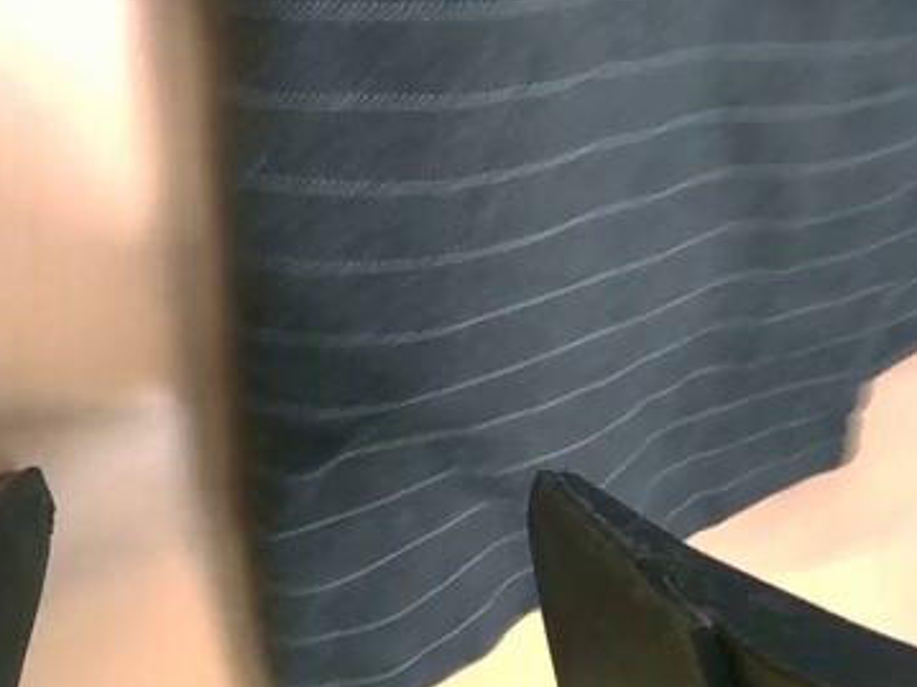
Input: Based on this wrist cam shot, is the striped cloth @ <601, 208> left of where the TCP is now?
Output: no
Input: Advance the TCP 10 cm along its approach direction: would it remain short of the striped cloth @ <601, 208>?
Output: no
